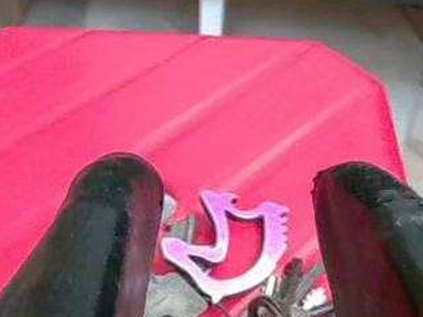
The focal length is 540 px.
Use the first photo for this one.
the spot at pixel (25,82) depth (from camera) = 11.7 inches.
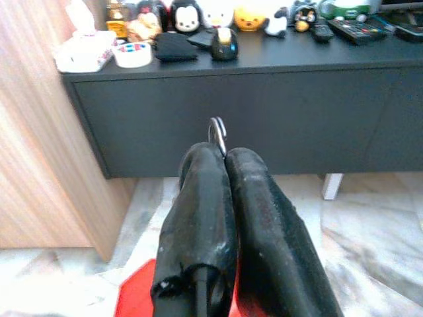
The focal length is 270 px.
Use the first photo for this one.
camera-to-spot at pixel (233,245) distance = 9.3 inches.
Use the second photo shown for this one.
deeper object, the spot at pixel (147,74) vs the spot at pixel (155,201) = The spot at pixel (155,201).
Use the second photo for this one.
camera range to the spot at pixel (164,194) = 41.9 inches.
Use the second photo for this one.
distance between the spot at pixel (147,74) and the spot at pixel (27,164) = 13.0 inches.
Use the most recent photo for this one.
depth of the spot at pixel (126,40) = 32.2 inches.
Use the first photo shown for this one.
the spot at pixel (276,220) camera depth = 9.4 inches.
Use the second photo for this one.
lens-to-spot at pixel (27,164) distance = 23.0 inches.
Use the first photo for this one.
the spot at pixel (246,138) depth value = 10.8 inches.
